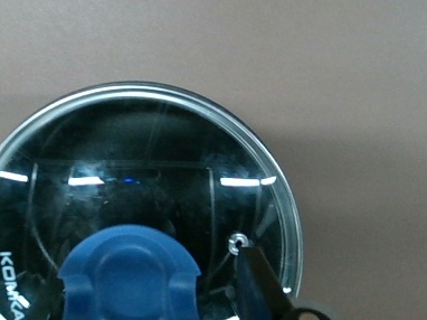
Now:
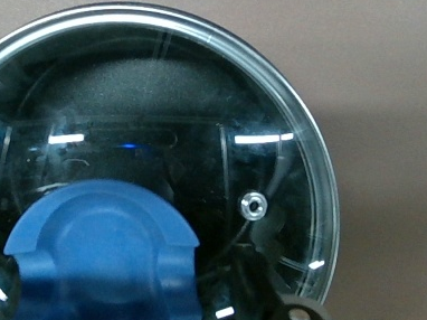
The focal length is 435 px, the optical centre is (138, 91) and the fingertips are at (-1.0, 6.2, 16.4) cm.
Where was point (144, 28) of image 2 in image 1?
[152, 100]
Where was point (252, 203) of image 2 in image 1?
[237, 241]
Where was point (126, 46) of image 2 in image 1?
[135, 108]
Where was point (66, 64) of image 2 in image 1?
[86, 119]
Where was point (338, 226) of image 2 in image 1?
[300, 258]
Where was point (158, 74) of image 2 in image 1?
[159, 129]
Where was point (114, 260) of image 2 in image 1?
[136, 284]
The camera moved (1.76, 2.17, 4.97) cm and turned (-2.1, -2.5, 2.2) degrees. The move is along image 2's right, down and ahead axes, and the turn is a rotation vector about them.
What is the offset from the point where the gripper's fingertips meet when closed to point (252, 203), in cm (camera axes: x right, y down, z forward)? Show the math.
Match in image 1: (237, 241)
Lens distortion: small
Without the rotation = (237, 241) rotated by (2.1, 2.5, -2.2) degrees = (261, 221)
Disparity in y = 221 - 203 = 18 px
Pixels from centre = 221 - 91 = 130 px
Depth = (focal length · move down - pixels from centre · move ahead) / disparity = (435 · 2.17 - 130 · 4.97) / 18 = (943.95 - 646.1) / 18 = 297.85 / 18 = 16.5 cm
Right of the camera = (x - centre x) · depth / focal length = (252 - 138) · 16.5 / 435 = 4.3 cm
Down from the camera = (y - centre y) · depth / focal length = (203 - 91) · 16.5 / 435 = 4.2 cm
Offset = (right, down, depth) - fingertips = (4.3, 4.2, 16.5) - (-1.0, 6.2, 16.4) = (5.3, -2.0, 0.1) cm
If I closed now, would that point be between the fingertips? no
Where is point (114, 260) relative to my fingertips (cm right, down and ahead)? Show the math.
Match in image 1: (136, 284)
Lens distortion: small
Without the rotation = (136, 284) rotated by (2.1, 2.5, -2.2) degrees = (162, 265)
Disparity in x = 162 - 114 = 48 px
Pixels from centre = 162 - 138 = 24 px
Depth = (focal length · move right - pixels from centre · move ahead) / disparity = (435 · 1.76 - 24 · 4.97) / 48 = (765.6 - 119.28) / 48 = 646.32 / 48 = 13.5 cm
Right of the camera = (x - centre x) · depth / focal length = (114 - 138) · 13.5 / 435 = -0.7 cm
Down from the camera = (y - centre y) · depth / focal length = (260 - 91) · 13.5 / 435 = 5.2 cm
Offset = (right, down, depth) - fingertips = (-0.7, 5.2, 13.5) - (-1.0, 6.2, 16.4) = (0.3, -1.0, -2.9) cm
If I closed now, would that point be between the fingertips? maybe
